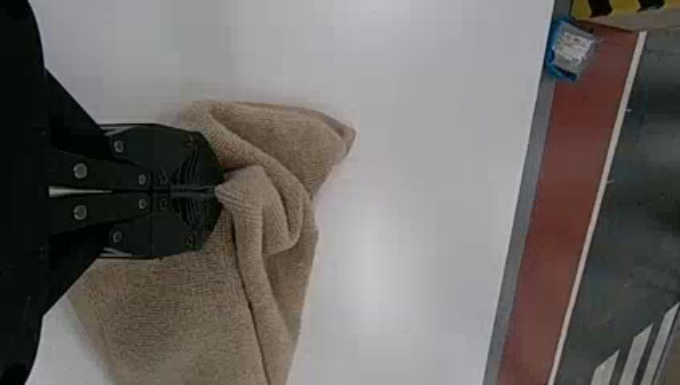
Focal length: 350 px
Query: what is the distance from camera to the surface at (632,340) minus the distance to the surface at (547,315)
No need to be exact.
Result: Around 1.3 meters deeper.
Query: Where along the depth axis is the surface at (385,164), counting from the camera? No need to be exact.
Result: It's 0.3 meters away.
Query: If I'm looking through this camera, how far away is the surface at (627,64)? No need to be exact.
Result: Close to 2.2 meters.
